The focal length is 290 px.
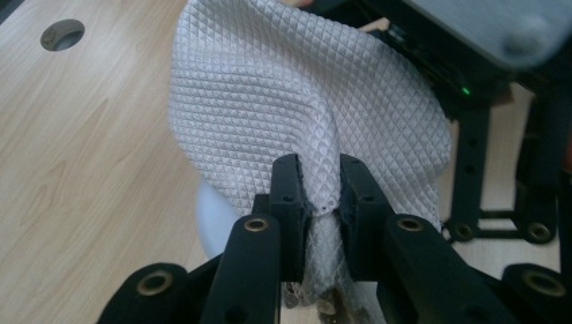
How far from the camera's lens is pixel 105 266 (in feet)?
0.750

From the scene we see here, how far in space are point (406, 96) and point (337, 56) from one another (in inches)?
1.13

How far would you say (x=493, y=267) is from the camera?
8.38 inches

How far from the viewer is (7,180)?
264 mm

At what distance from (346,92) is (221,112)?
54 mm

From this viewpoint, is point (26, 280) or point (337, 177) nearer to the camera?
point (337, 177)

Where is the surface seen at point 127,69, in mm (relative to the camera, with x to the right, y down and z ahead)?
(-168, -98, 308)

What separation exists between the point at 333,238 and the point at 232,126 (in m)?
0.069

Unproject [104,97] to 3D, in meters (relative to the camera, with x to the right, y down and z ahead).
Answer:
(-0.184, -0.065, 0.295)

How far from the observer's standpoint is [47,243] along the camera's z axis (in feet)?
0.782

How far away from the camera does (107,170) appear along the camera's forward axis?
26.2 cm

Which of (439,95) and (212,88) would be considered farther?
(212,88)

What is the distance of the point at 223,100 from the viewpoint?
0.418 feet

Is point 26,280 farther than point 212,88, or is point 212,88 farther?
point 26,280

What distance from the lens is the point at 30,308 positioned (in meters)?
0.220

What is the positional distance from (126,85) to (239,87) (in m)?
0.234

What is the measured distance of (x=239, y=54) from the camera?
0.127 m

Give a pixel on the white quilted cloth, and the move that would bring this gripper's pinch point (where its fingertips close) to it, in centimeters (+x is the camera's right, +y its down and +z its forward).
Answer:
(283,95), offset (-1.0, -3.4, 0.1)
